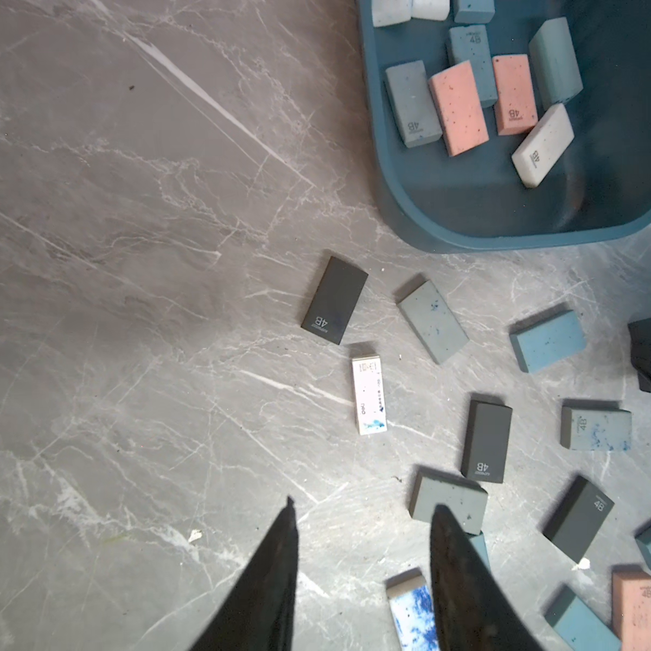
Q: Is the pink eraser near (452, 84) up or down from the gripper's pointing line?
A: For pointing at the pink eraser near (452, 84), the required vertical shift in the gripper frame is up.
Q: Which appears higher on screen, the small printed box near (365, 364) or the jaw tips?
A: The small printed box near (365, 364) is higher in the photo.
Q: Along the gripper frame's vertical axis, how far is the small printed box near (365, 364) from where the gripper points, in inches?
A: The TCP, moving up or down in the gripper's own frame to center on the small printed box near (365, 364), needs to go 1.2 in down.
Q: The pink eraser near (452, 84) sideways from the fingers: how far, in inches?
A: Measured sideways from the fingers, the position of the pink eraser near (452, 84) is 2.0 in right.
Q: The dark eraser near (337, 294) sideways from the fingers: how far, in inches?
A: Measured sideways from the fingers, the position of the dark eraser near (337, 294) is 0.7 in left.
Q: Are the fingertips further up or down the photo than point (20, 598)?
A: The fingertips are further up in the photo.
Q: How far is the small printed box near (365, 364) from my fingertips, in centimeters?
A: The small printed box near (365, 364) is located 12.2 cm from the end effector's fingertips.
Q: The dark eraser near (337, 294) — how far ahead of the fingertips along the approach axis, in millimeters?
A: To be level with the dark eraser near (337, 294), the gripper must still advance 137 mm.
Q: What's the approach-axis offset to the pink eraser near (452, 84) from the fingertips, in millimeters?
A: Projected onto the approach axis, the distance from the fingertips to the pink eraser near (452, 84) comes to 192 mm.
